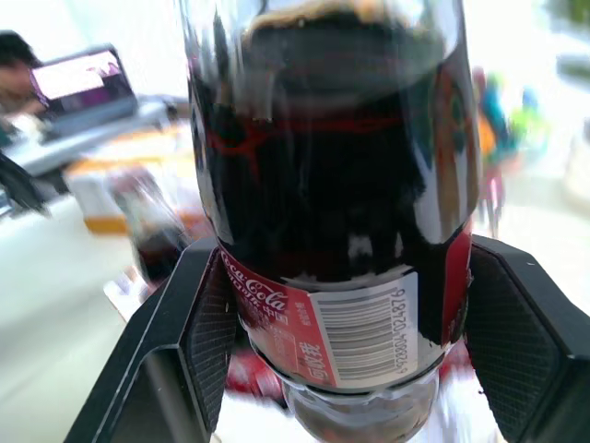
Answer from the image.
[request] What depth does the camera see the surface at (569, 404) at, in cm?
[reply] 5.5 cm
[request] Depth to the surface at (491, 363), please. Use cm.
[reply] 6.9 cm
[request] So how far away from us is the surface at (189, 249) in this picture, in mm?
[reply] 76 mm
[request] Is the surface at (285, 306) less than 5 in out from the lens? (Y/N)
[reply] Y
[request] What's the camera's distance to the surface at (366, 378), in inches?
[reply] 2.7 in
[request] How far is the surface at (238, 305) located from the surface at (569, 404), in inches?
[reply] 2.3 in
